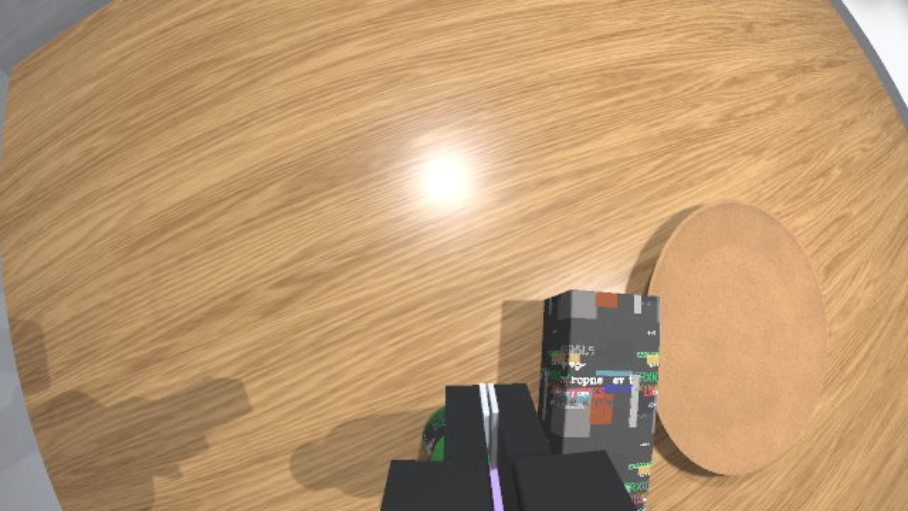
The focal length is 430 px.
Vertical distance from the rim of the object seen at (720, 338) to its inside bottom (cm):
1.7
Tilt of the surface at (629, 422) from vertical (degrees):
90
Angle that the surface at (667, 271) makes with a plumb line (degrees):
65
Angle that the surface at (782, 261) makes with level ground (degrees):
21
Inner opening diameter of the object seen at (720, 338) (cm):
25.0
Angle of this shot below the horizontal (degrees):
76
